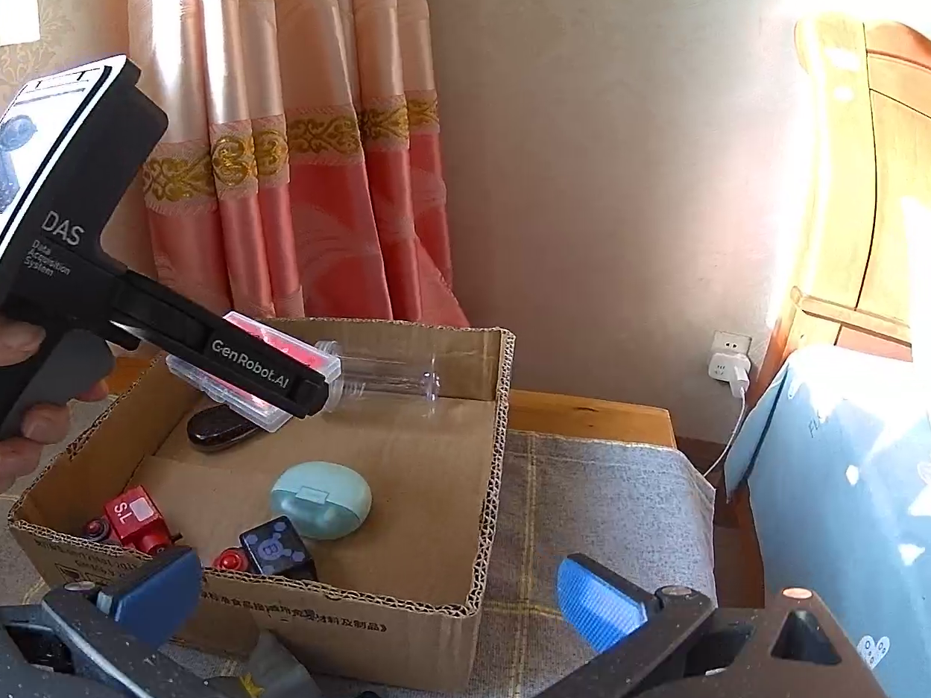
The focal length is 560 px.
Is the teal oval case located at (321, 500) lost if only the left half of the frame is kept?

no

Moving the black cube located at (276, 549) away from the photo's centre by pushing: which side is the pusher on, right or left?

right

